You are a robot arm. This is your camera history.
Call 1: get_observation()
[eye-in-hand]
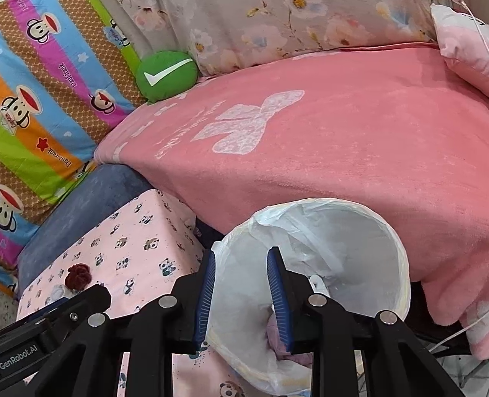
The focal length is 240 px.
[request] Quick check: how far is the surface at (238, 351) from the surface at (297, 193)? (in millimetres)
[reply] Around 232 millimeters
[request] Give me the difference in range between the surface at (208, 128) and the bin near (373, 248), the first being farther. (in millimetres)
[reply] Around 293 millimeters
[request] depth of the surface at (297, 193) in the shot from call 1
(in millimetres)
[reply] Around 348 millimeters
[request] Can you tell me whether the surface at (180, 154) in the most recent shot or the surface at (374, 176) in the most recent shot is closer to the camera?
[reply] The surface at (374, 176) in the most recent shot
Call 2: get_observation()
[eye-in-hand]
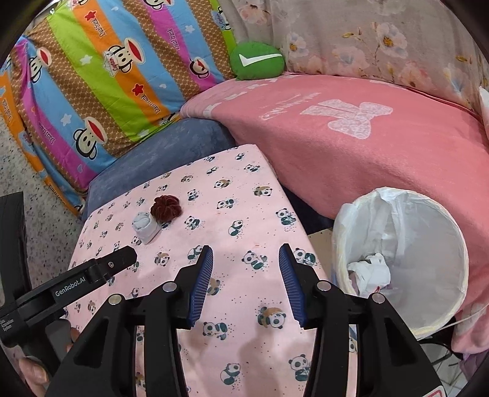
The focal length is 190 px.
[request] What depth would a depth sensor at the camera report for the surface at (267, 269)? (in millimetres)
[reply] Around 247 millimeters
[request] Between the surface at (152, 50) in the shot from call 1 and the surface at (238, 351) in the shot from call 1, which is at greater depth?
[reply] The surface at (152, 50) in the shot from call 1
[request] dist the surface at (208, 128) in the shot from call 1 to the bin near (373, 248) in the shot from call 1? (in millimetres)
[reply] Around 465 millimeters
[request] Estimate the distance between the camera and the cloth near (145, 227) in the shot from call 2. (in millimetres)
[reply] Around 318 millimeters
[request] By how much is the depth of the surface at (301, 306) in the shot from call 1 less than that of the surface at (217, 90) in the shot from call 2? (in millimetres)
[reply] 854 millimeters
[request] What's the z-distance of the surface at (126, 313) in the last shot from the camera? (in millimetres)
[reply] Around 61 millimeters
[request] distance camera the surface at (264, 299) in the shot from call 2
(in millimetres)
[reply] Around 218 millimeters
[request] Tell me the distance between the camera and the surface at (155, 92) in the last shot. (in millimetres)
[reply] Around 793 millimeters
